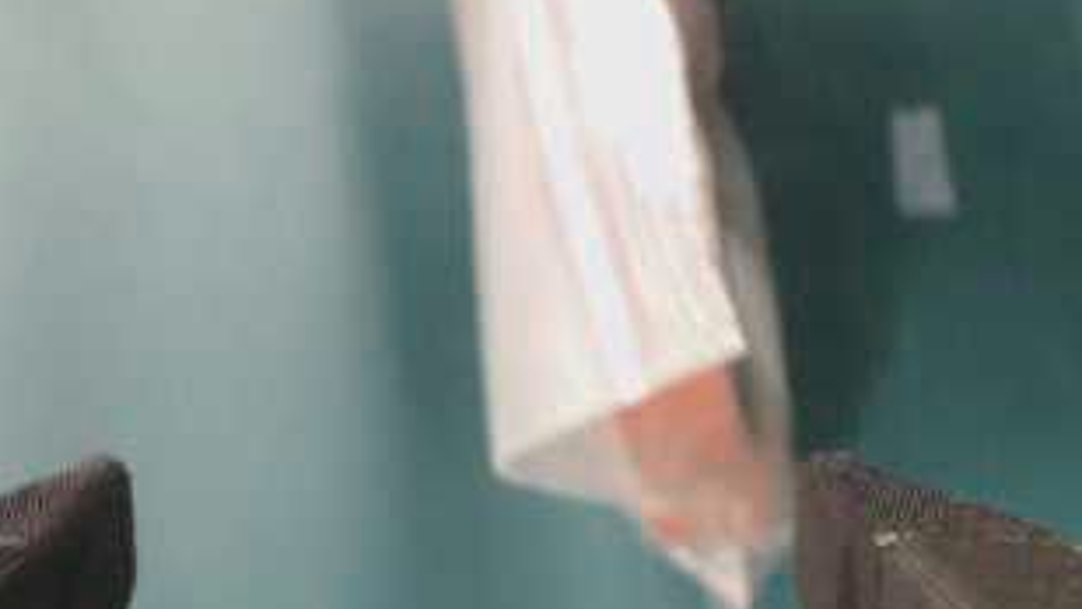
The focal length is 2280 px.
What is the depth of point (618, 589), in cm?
38.3
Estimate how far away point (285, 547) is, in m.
0.395
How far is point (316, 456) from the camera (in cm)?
39.7
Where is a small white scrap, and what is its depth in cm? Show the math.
Position in the image: (919, 162)
Opposite edges: (910, 105), (929, 219)
Size in the image = √((929 - 910)² + (219 - 105)²) = 116 px
Actual size ≈ 2.1 cm
Depth = focal length × actual size / size in the image = 2280 × 2.1 / 116 = 41.3 cm
